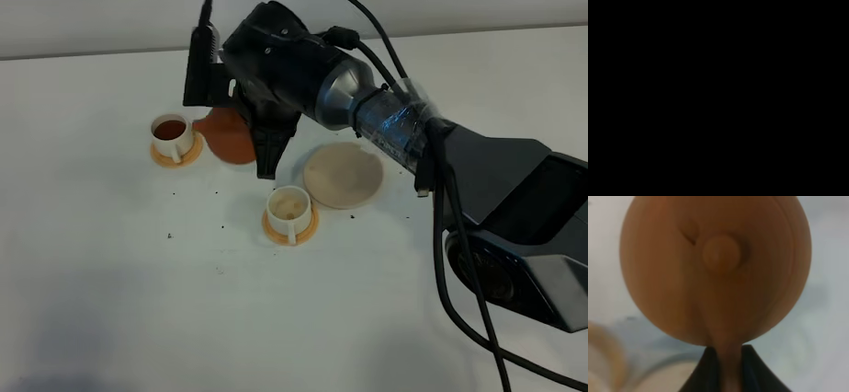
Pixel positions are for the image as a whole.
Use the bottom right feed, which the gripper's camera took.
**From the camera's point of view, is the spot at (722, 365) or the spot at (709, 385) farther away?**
the spot at (722, 365)

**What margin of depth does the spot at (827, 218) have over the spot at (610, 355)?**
about 5.9 centimeters

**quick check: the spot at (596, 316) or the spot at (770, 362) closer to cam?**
the spot at (596, 316)

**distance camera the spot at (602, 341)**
about 16.1 centimeters

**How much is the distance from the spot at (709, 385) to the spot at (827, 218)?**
about 19.9 centimeters

